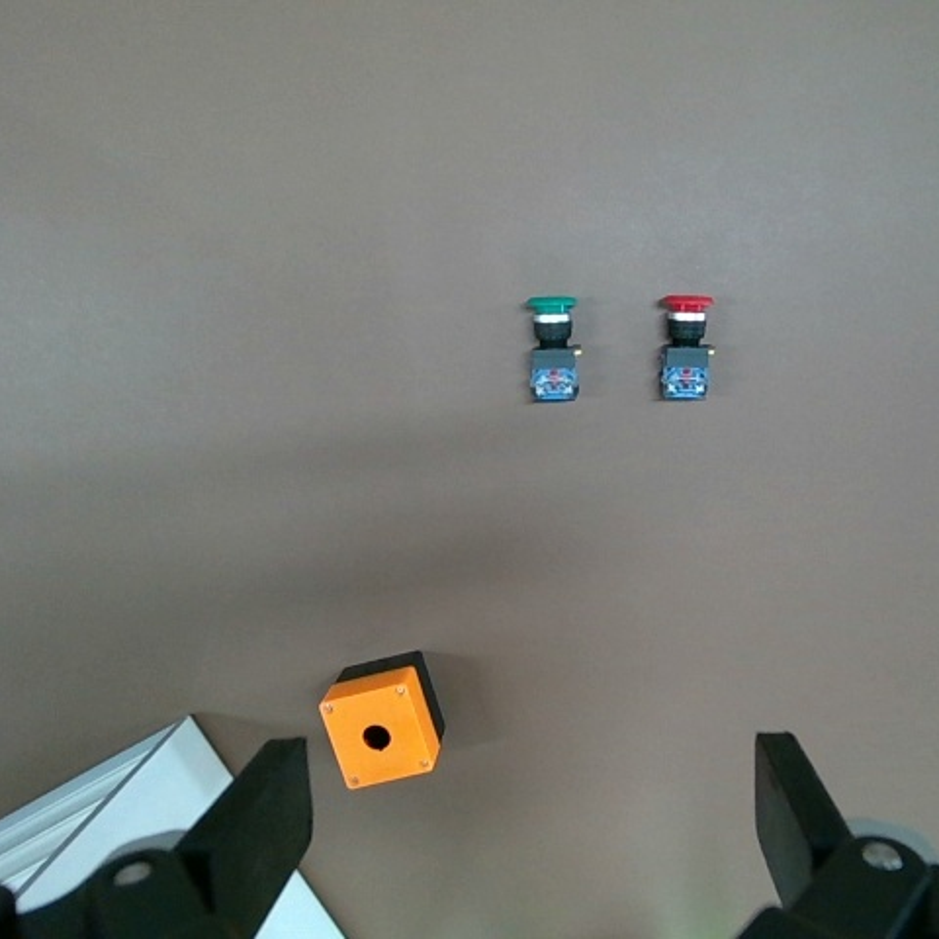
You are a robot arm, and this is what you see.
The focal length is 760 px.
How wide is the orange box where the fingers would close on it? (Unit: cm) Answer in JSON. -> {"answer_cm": 9}
